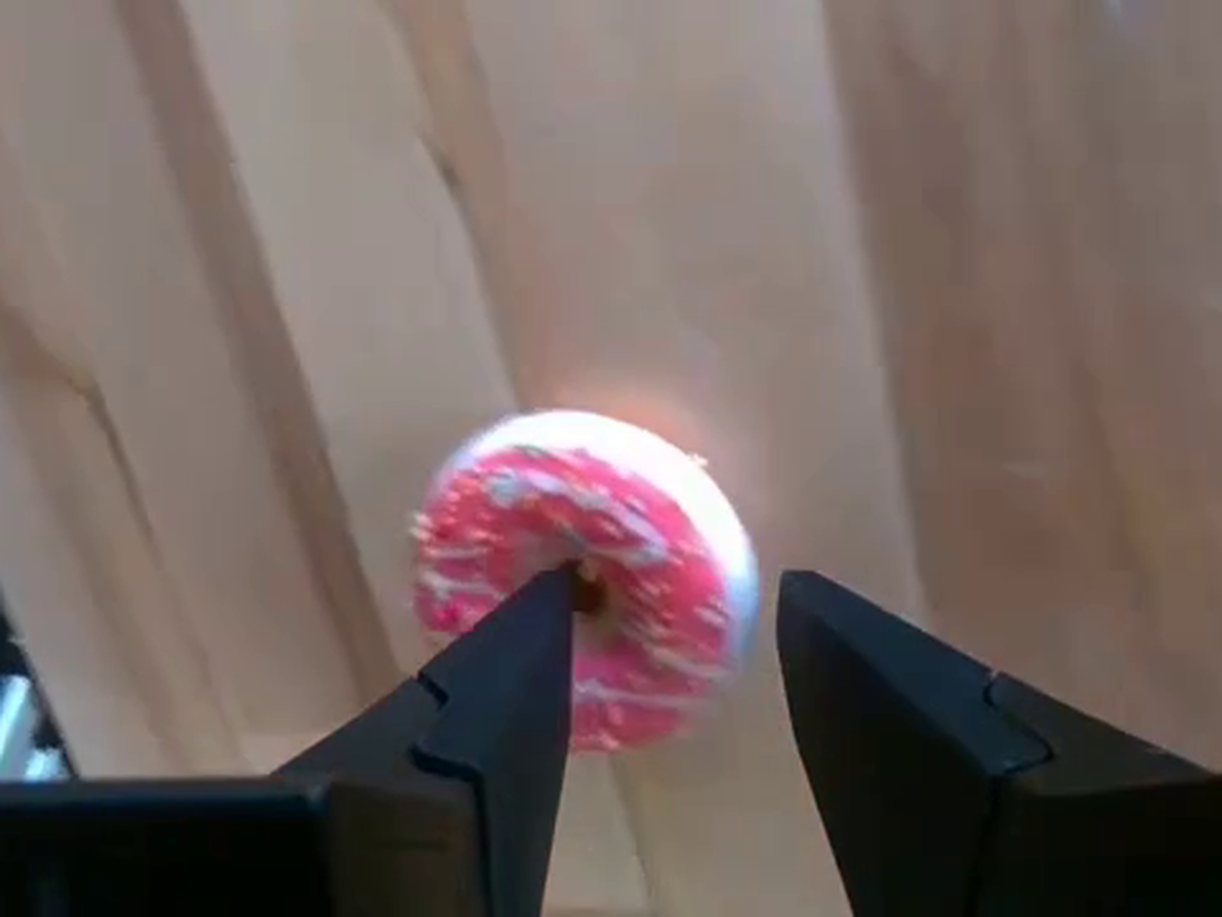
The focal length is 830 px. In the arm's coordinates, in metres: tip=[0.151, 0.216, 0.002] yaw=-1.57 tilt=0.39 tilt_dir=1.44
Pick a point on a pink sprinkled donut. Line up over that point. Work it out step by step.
Pink sprinkled donut: pixel (594, 592)
Going straight down, the gripper lands at: (690, 601)
Offset right in the picture ~ -0.013 m
Offset up in the picture ~ 0.000 m
Picture right, in the arm's axes = (cos(yaw), sin(yaw)) = (cos(-1.57), sin(-1.57)) = (0.001, -1.000)
Picture up, in the arm's axes = (-sin(yaw), cos(yaw)) = (1.000, 0.001)
Move = offset right * picture right + offset up * picture up = -0.013 * (0.001, -1.000) + 0.000 * (1.000, 0.001) = (0.000, 0.013) m
New position = tip + move = (0.151, 0.216) + (0.000, 0.013) = (0.151, 0.229) m
Length of the move = sqrt(0.000**2 + 0.013**2) = 0.013 m
Lined up already (within 0.02 m)? 0.013 < 0.02, so yes
